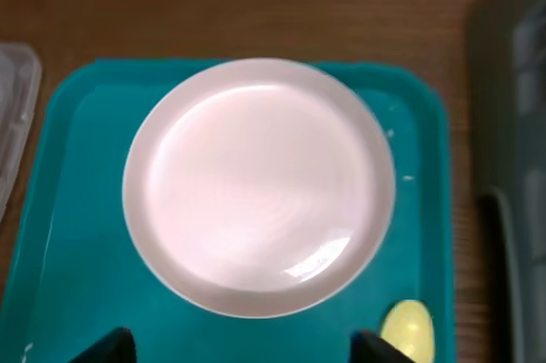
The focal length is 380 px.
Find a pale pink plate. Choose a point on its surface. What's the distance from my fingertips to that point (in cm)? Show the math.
Where the fingertips would meet: pixel (240, 348), depth ~ 9.5 cm
Pale pink plate: pixel (259, 185), depth ~ 28.0 cm
Forward = object depth - fingertip depth = 28.0 - 9.5 = 18.5 cm
Right of the fingertips ~ 1.3 cm
Down from the fingertips ~ -5.2 cm
Total distance = sqrt(forward**2 + right**2 + down**2) = sqrt(18.5**2 + 1.3**2 + (-5.2)**2) = 19.3 cm
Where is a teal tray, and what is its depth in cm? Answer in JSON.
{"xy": [81, 269], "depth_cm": 28.1}
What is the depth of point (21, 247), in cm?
27.7
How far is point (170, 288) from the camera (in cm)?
25.2
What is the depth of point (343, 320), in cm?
25.5
